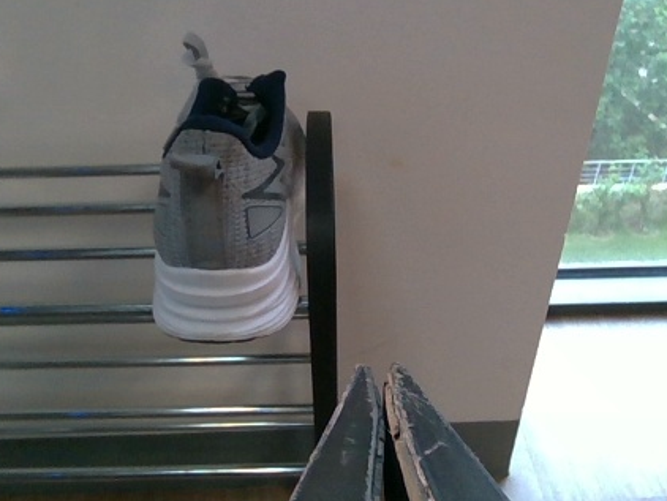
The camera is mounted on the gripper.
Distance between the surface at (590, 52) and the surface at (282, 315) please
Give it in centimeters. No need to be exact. 35 centimetres
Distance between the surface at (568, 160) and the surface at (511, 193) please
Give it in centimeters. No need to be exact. 6 centimetres
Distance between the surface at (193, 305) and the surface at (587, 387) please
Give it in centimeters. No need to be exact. 89 centimetres
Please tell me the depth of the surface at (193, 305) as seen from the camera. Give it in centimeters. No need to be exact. The surface at (193, 305) sits about 32 centimetres away.
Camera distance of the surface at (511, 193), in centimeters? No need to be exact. About 57 centimetres.
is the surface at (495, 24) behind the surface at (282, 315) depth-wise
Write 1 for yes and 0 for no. 1
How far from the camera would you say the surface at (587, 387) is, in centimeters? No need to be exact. Approximately 103 centimetres.
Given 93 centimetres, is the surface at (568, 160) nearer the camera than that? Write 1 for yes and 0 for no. 1
